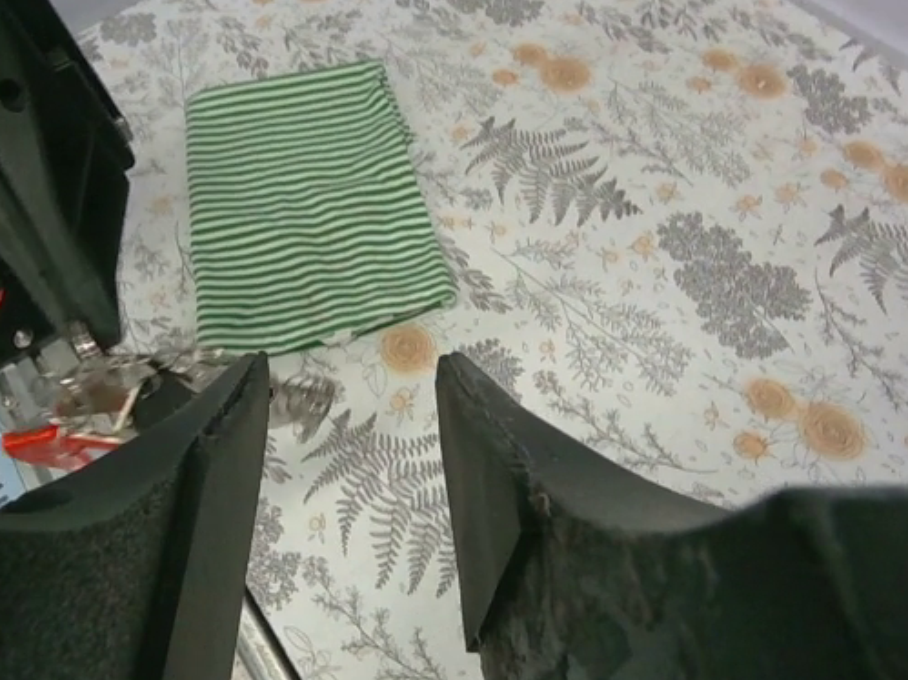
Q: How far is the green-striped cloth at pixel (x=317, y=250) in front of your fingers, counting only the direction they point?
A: 0.297 m
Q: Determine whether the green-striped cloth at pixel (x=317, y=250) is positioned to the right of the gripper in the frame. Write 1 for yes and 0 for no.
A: 0
